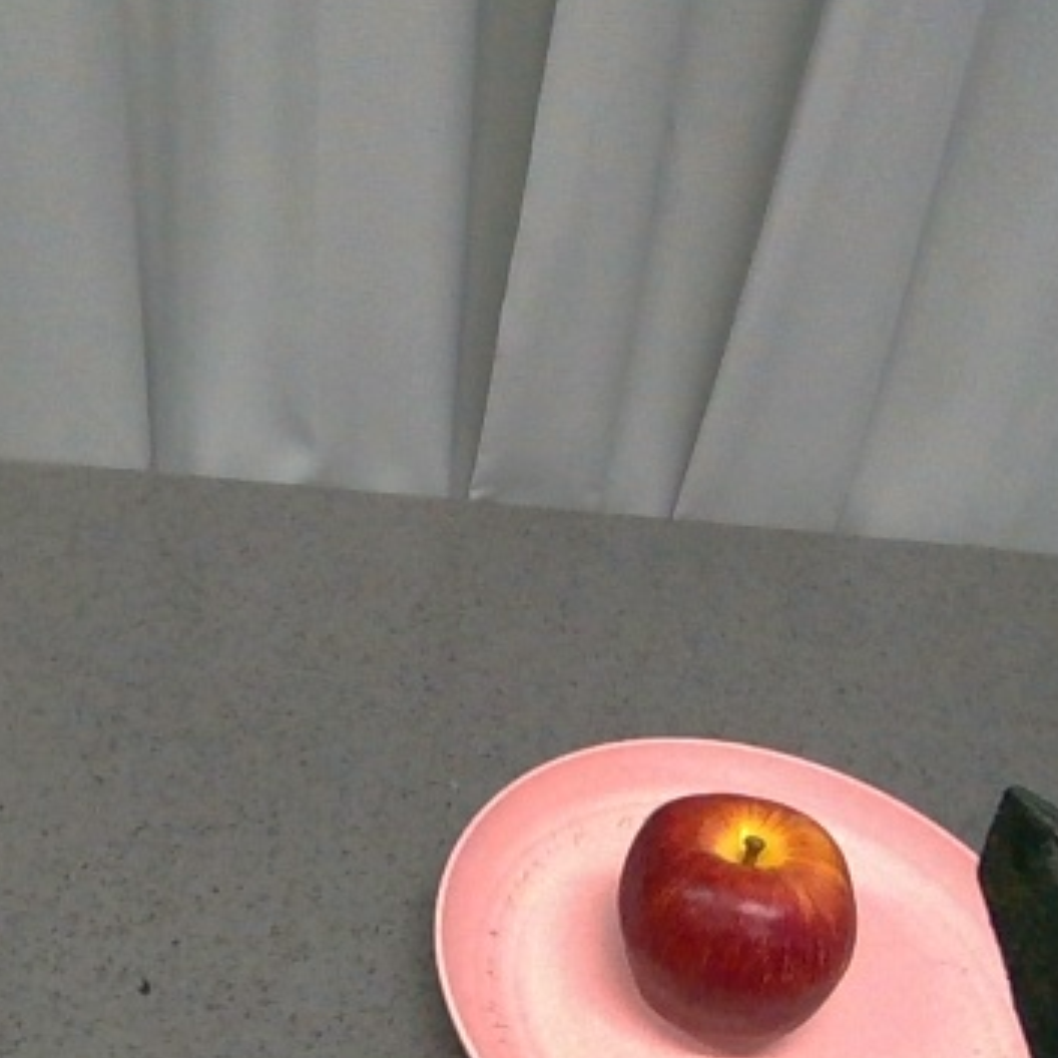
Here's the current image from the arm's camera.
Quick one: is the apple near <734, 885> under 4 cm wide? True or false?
False.
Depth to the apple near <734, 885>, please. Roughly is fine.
0.38 m.
